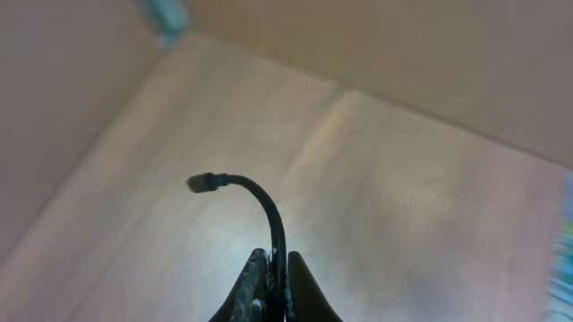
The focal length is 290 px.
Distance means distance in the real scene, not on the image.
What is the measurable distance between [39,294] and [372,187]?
1.886 ft

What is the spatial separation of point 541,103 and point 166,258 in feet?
2.00

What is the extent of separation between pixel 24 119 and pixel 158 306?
0.35 meters

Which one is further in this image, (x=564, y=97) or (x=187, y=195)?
(x=187, y=195)

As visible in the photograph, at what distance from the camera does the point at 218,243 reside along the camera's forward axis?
1.571 feet

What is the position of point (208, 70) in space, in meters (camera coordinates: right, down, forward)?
(-0.159, -0.188, 0.609)

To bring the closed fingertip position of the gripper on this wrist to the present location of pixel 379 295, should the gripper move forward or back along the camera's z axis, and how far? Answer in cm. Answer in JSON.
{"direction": "forward", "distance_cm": 34.0}

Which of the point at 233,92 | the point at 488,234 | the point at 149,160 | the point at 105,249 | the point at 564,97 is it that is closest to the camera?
the point at 564,97

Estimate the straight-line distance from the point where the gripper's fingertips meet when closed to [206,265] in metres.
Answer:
0.42

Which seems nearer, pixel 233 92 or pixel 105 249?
pixel 105 249

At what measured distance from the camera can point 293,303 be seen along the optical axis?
64 mm

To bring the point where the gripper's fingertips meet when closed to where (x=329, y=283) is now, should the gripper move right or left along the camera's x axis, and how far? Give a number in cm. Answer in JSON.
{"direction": "right", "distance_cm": 7.1}

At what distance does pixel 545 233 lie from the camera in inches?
17.65

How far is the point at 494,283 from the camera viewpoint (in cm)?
42.9

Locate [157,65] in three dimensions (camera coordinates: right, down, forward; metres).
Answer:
(-0.274, -0.203, 0.624)

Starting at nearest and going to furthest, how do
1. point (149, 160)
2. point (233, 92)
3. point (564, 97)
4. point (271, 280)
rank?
point (271, 280) → point (564, 97) → point (149, 160) → point (233, 92)

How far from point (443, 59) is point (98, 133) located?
0.62 meters

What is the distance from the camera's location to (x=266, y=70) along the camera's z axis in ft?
1.96

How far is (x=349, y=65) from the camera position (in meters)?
0.52

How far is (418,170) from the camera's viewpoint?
0.50 m

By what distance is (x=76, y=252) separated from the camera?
490 millimetres

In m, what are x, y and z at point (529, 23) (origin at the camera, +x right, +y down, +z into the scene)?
(0.279, -0.154, 0.327)

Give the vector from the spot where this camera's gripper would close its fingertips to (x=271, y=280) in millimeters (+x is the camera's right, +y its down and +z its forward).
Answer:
(-3, -4, -21)

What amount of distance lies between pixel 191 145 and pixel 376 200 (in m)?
0.35

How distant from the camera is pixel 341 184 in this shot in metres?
0.50

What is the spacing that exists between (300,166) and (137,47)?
39.7 cm

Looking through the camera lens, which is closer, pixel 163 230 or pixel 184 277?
pixel 184 277
